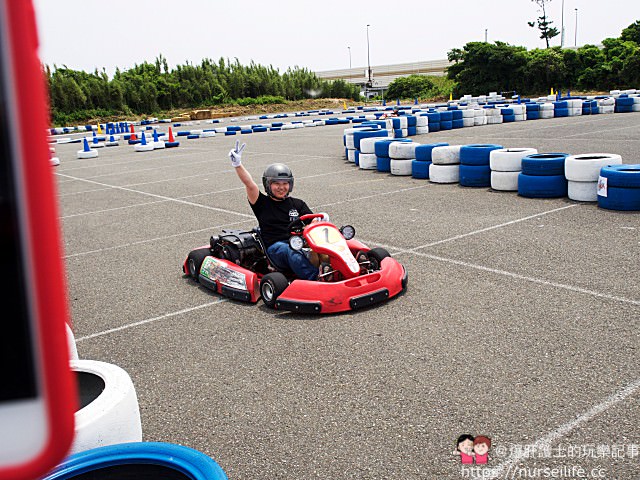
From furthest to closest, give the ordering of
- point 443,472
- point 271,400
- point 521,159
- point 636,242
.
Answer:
point 521,159 → point 636,242 → point 271,400 → point 443,472

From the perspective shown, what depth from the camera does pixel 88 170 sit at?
18.0 m

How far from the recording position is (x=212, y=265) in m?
5.90

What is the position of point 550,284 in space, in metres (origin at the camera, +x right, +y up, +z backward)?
(1.92, -0.37, -5.42)

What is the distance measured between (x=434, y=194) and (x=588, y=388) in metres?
6.86

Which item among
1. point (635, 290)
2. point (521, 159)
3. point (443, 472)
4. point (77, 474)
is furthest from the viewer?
point (521, 159)

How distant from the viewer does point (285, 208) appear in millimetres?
5789

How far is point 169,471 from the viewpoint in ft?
7.56

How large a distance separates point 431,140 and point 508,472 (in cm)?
1727

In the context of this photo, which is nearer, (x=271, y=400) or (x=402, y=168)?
(x=271, y=400)

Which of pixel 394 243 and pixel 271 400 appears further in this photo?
pixel 394 243

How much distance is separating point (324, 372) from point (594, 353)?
1.68 m

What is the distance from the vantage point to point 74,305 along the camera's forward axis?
19.8 feet

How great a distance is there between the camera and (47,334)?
0.49m

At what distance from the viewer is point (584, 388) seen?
3.60 m

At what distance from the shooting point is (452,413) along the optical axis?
3459 millimetres

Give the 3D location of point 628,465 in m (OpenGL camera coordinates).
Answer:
(1.36, -0.99, -2.86)

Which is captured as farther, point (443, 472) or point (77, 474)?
point (443, 472)

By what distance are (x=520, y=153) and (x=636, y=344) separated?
247 inches

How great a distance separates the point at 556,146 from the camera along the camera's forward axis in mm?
15461

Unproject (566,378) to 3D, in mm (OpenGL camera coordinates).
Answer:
(1416, -795, -3730)

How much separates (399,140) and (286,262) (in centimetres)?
842

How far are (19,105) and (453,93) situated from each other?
53.1 m
